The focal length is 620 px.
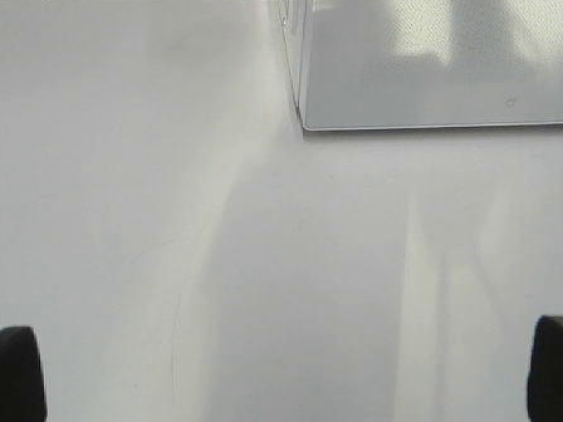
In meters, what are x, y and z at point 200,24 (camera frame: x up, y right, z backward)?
(0.197, -0.086, -0.651)

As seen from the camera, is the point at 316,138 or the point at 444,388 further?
the point at 316,138

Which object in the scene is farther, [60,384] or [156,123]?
[156,123]

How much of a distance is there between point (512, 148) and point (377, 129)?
0.117 meters

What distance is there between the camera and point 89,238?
459mm

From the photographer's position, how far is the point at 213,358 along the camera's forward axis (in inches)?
15.69

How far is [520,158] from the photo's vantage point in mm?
532

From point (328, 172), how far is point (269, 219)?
7.1 centimetres

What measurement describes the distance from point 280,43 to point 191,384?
377mm

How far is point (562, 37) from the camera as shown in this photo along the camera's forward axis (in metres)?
0.479

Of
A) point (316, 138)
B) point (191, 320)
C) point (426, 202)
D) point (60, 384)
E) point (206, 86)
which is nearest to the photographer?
point (60, 384)

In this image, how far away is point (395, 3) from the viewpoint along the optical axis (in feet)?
1.440

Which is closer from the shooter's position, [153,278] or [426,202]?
[153,278]

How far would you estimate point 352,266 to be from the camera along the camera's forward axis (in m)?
0.450

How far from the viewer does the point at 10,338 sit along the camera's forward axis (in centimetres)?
11.0

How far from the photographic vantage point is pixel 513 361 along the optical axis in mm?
406

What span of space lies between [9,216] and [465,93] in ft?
1.226

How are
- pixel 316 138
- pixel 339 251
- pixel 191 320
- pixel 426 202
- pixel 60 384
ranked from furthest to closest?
pixel 316 138, pixel 426 202, pixel 339 251, pixel 191 320, pixel 60 384

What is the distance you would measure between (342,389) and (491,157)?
255 millimetres

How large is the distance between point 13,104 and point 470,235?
0.407m

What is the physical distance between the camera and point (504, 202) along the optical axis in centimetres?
49.7

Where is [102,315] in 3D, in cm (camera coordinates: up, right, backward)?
(-7.0, -11.9, -41.6)

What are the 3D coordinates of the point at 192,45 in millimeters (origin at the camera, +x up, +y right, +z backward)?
(167, -90, -625)
